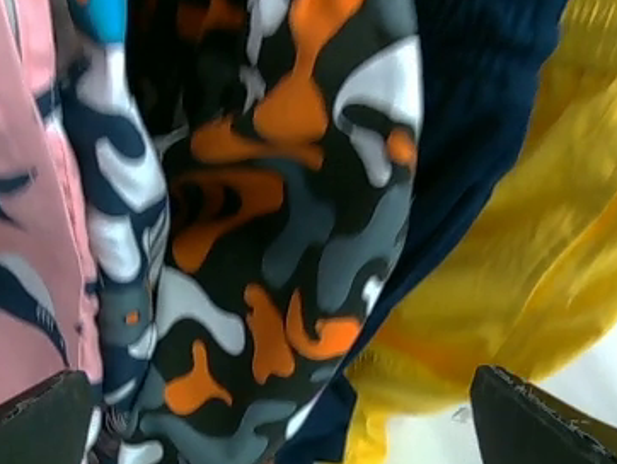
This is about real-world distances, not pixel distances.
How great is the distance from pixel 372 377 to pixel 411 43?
34.7cm

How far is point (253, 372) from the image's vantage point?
0.768ft

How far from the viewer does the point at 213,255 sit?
23.1cm

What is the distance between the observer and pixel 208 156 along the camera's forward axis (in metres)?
0.23

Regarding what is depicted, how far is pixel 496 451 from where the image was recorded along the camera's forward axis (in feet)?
0.43

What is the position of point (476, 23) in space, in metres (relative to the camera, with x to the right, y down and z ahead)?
(0.056, -0.070, 0.233)

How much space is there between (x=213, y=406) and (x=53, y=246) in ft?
0.30

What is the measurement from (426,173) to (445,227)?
0.080 feet

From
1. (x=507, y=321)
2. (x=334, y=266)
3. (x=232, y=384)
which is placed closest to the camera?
(x=334, y=266)

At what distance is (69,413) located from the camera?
0.13 meters

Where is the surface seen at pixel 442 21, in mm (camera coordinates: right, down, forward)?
(46, -72, 237)

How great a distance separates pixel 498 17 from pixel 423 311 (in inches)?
9.63

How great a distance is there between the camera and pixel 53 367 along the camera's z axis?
0.21 metres

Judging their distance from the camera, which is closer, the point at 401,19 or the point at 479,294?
the point at 401,19

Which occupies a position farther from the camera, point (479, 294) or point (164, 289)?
point (479, 294)

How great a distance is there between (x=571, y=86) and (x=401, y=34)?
199 millimetres

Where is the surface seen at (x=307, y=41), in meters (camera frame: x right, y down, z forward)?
(-0.001, -0.054, 0.194)

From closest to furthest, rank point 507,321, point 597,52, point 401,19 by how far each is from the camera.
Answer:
point 401,19, point 597,52, point 507,321

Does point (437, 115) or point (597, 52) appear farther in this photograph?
point (597, 52)

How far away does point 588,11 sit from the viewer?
0.34 metres

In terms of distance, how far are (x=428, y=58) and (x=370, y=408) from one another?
1.132ft

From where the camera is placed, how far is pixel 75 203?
17.3 centimetres

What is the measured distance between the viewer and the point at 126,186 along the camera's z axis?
17.6 centimetres
